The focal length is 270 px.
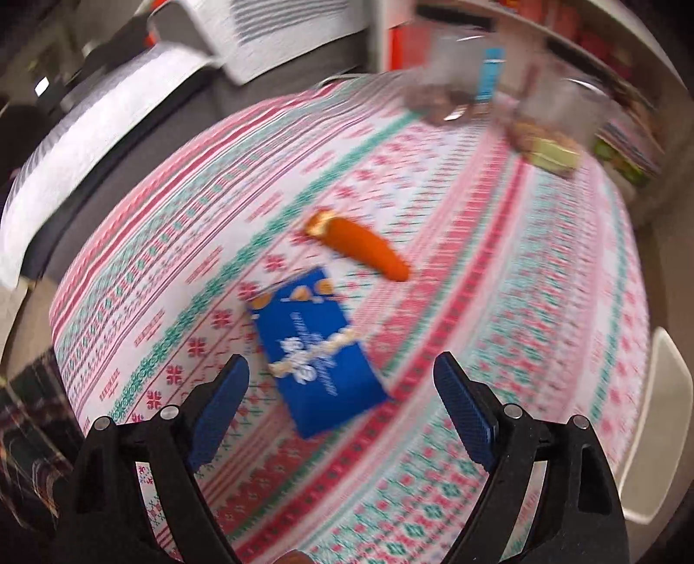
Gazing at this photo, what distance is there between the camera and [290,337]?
0.154m

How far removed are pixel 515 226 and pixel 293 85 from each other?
820 mm

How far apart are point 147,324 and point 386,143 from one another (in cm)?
29.0

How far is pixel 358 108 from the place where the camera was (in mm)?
299

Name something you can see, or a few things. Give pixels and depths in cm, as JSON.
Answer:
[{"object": "blue packet", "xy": [319, 352], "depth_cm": 15.0}, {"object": "orange wrapper", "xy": [369, 252], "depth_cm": 17.9}, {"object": "table", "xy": [499, 269], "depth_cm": 18.5}]

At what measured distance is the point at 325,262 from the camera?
0.196 metres

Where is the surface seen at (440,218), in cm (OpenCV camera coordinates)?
(8.3, -5.7, 20.7)

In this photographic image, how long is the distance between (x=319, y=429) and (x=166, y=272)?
18.4cm

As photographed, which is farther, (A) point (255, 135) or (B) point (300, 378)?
(A) point (255, 135)

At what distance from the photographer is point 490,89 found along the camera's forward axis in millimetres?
218

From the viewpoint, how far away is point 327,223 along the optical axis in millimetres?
196

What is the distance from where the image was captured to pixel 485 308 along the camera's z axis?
0.565ft

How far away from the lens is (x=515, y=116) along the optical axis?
0.239 metres

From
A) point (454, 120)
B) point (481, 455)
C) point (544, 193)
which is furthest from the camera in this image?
point (454, 120)

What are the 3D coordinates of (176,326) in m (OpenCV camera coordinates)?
(-0.130, 0.031, 0.179)

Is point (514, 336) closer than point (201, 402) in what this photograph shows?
No

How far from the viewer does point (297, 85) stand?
2.251ft

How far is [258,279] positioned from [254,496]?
0.157 metres
